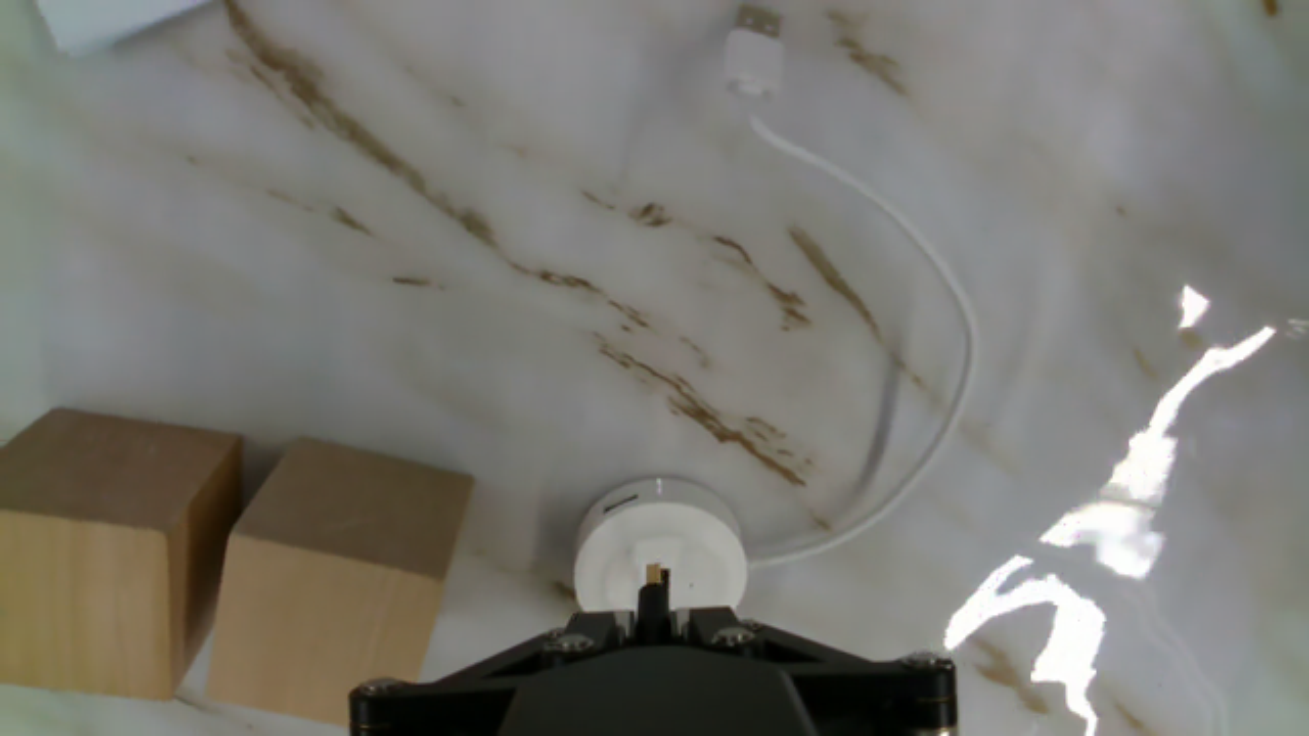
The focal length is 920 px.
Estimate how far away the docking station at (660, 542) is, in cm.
31.0
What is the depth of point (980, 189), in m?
0.285
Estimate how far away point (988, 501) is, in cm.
33.0
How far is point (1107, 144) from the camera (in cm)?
28.1
